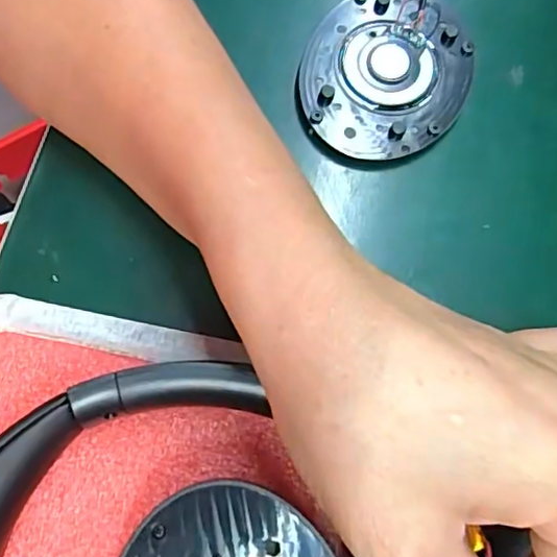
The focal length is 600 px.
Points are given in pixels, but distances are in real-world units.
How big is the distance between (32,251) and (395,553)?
16.2cm

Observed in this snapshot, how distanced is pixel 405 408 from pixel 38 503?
0.130 metres

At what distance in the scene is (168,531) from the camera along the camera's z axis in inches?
7.19

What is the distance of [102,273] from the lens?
0.230 metres

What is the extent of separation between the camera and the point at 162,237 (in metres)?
0.234

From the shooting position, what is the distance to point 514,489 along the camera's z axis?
14.5 cm

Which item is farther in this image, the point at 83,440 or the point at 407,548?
the point at 83,440

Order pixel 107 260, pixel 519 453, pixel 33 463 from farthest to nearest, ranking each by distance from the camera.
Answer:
pixel 107 260, pixel 33 463, pixel 519 453

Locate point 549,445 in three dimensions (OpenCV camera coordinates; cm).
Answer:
(6.0, 3.7, 14.6)

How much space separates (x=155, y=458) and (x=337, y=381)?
9.1 cm

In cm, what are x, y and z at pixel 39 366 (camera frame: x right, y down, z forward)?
(-8.5, 3.0, 21.3)

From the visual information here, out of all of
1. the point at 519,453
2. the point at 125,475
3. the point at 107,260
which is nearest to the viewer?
the point at 519,453

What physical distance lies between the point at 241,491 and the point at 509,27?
0.731 feet

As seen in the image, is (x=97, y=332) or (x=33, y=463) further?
(x=97, y=332)

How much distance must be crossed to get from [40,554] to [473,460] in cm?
14.2

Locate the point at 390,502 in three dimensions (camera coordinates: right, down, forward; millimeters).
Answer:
(25, 50, 148)

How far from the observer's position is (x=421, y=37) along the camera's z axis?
24.8 cm

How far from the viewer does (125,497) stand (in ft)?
0.682

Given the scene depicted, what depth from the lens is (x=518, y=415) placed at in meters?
0.148

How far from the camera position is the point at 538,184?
249mm

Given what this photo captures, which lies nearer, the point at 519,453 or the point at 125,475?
the point at 519,453

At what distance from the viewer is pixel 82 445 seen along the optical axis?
0.686 feet

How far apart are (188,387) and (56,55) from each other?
11.6 cm
